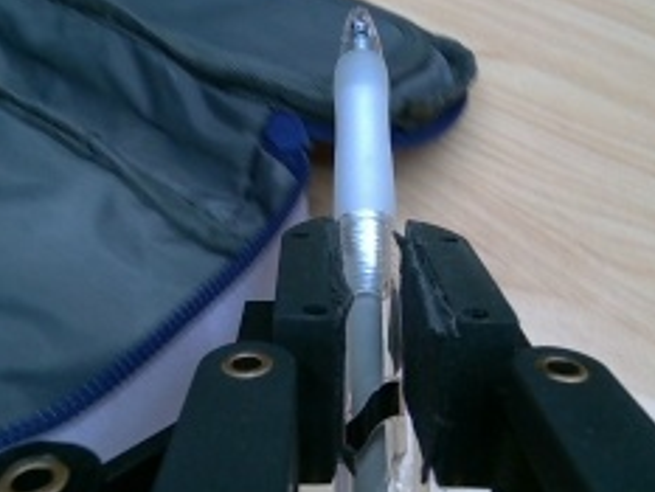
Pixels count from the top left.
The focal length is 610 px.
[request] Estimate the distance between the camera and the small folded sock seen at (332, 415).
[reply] not in frame
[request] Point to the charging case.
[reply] not in the image
[request] Depth ordering question: the pen in front of the surface at (380, 425) relative to the camera? Write 1 for yes and 0 for no.
[reply] 0
[request] Where in the image do you see the case, and how far from the camera (in millimeters)?
[reply] (7, 198), 183 millimetres
